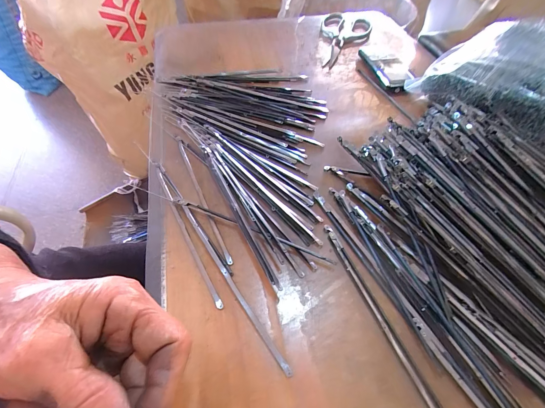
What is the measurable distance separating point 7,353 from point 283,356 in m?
0.159

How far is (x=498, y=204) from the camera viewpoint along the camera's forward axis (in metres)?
0.246

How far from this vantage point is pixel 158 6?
0.765m

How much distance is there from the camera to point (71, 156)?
1229 mm

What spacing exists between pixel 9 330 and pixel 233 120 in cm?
29.8

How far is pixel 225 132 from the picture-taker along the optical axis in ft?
1.119

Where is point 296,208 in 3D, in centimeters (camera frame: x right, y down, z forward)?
(2.5, 0.4, 28.1)

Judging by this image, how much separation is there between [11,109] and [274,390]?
78.40 inches

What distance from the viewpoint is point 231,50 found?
0.538m

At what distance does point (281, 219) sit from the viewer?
0.895ft

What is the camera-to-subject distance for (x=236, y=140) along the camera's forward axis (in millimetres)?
333

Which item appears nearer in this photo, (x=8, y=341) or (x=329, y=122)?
(x=8, y=341)

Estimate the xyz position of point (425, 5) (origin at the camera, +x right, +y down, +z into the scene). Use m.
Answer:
(0.980, -1.270, 1.726)

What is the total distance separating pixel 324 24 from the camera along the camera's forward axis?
56.8 centimetres

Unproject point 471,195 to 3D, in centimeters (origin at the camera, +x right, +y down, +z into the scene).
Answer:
(18.5, -0.8, 25.1)

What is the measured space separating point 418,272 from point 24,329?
0.864 ft

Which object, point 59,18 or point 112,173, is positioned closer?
point 59,18

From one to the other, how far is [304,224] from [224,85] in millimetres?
254

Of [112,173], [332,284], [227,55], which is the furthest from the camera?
[112,173]

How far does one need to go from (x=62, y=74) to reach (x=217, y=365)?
822 mm

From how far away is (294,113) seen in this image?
373mm

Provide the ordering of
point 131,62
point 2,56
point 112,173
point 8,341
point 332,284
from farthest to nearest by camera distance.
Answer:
1. point 2,56
2. point 112,173
3. point 131,62
4. point 332,284
5. point 8,341
